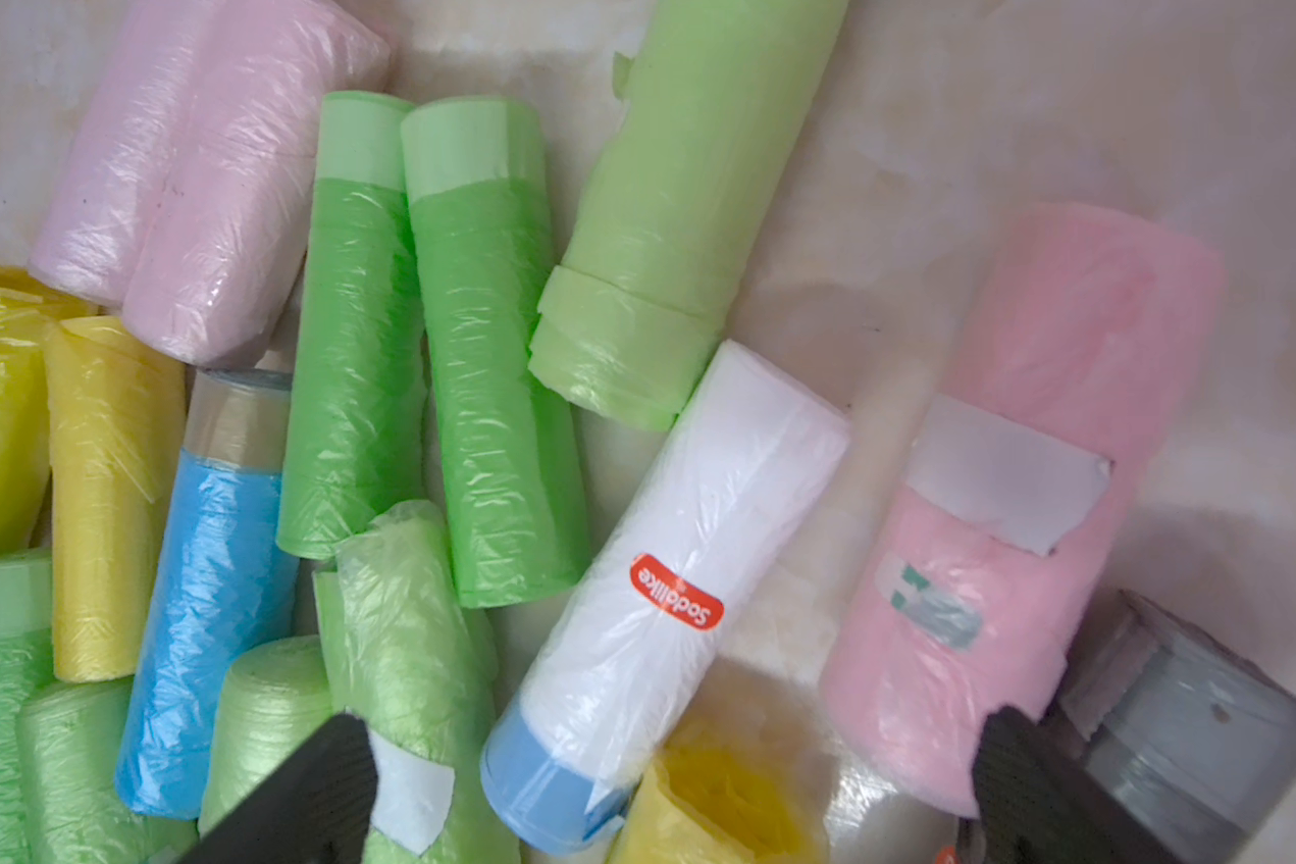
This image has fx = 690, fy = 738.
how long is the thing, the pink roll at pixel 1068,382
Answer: It measures roughly 12.9 cm.
